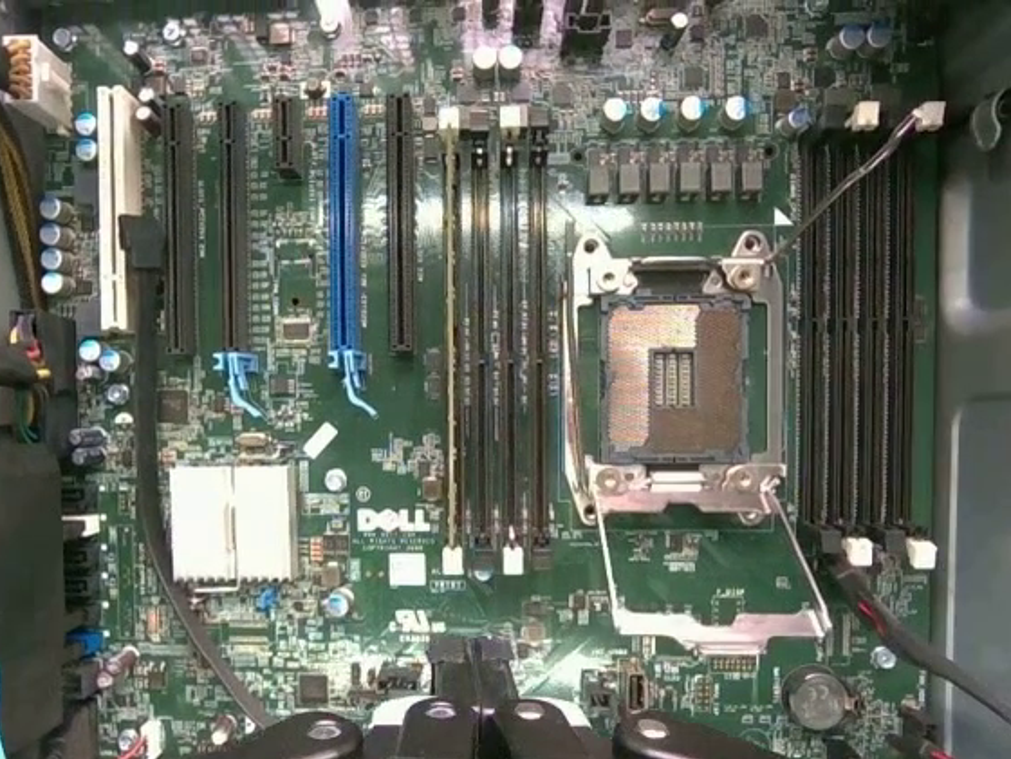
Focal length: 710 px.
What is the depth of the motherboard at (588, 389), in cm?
25.6
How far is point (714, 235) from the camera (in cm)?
24.9
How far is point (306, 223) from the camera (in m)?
0.26
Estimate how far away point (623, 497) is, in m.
0.24
